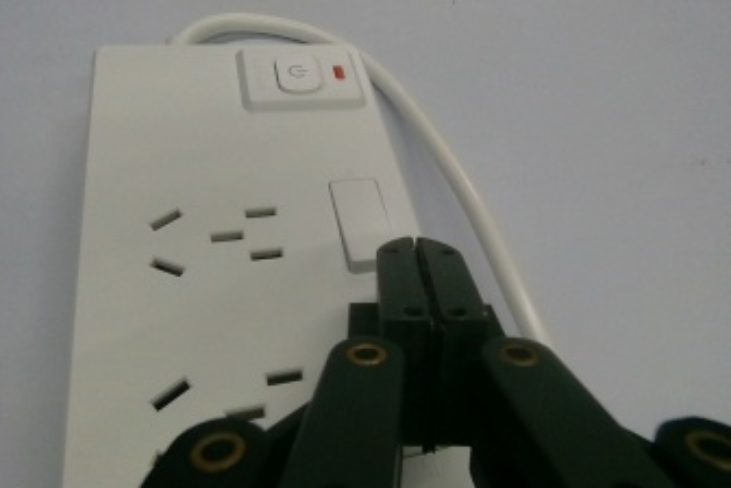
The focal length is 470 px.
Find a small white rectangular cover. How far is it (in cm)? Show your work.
Pixel: (360, 223)
Endpoints: (341, 228), (385, 217)
Apparent size = √((385 - 341)² + (228 - 217)²) = 45 px
True size ≈ 1.3 cm
Distance from the camera = focal length × true size / apparent size = 470 × 1.3 / 45 = 13.6 cm
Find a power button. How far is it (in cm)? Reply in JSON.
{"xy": [296, 77], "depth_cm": 14.9}
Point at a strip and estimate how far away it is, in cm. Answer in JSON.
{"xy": [175, 286], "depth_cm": 10.9}
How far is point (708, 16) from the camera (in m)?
0.277
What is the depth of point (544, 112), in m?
0.205
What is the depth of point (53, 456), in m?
0.109
